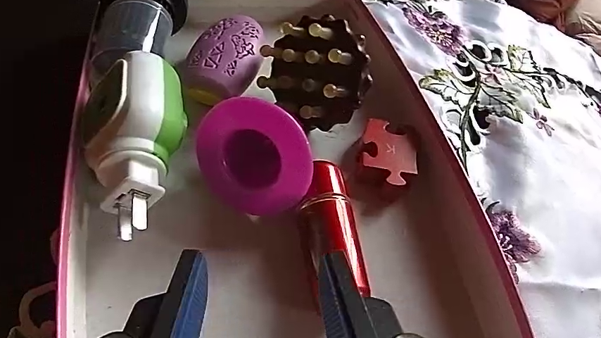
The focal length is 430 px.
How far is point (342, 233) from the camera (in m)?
0.18
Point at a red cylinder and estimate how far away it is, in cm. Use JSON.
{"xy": [332, 226], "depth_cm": 18.4}
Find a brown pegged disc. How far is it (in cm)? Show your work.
Pixel: (318, 74)
Edge pixels: (282, 36), (359, 108)
Size in the image = √((359 - 282)² + (108 - 36)²) = 105 px
Actual size ≈ 5.8 cm
Distance from the camera = focal length × actual size / size in the image = 430 × 5.8 / 105 = 23.8 cm
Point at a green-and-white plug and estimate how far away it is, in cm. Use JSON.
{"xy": [135, 120], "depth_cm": 17.5}
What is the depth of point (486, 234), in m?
0.18
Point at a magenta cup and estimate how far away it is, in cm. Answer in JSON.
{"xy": [255, 159], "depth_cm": 19.8}
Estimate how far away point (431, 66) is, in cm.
31.0
